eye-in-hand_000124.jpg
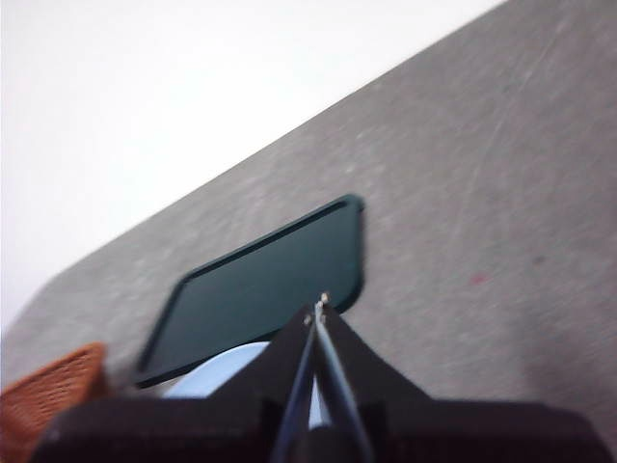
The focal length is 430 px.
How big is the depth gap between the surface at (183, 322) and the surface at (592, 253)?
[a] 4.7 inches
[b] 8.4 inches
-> b
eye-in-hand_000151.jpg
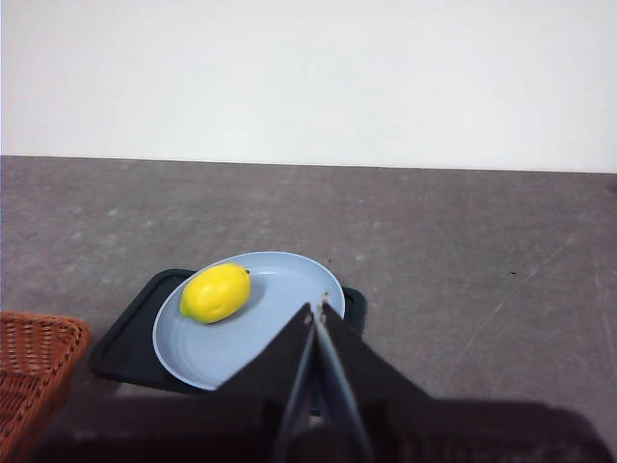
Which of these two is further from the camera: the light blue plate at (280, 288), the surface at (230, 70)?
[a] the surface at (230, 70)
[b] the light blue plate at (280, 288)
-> a
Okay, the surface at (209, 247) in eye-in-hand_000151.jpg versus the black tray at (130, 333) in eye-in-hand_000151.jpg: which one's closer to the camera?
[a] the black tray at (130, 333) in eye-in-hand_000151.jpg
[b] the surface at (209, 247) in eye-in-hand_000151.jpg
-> a
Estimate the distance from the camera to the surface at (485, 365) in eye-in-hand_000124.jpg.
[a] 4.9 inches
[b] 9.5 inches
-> b
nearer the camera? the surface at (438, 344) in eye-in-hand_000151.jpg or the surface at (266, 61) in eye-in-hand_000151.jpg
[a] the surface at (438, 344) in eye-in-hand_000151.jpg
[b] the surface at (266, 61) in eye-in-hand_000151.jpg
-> a
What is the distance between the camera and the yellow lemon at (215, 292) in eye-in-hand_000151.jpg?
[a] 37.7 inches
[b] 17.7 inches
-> b
